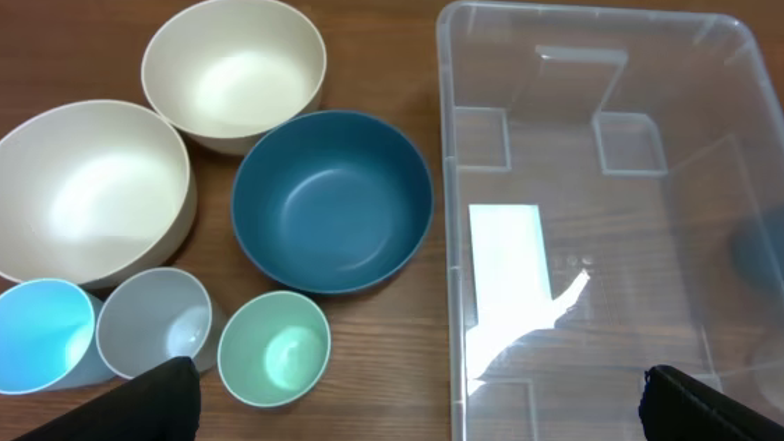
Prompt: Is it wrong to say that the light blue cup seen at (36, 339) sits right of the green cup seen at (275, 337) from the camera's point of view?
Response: yes

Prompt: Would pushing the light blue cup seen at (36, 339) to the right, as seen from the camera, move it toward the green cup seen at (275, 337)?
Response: yes

